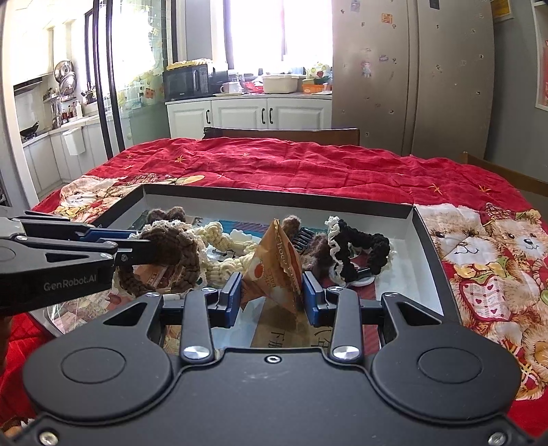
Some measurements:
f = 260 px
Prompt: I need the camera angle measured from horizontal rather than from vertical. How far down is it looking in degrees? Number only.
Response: 32

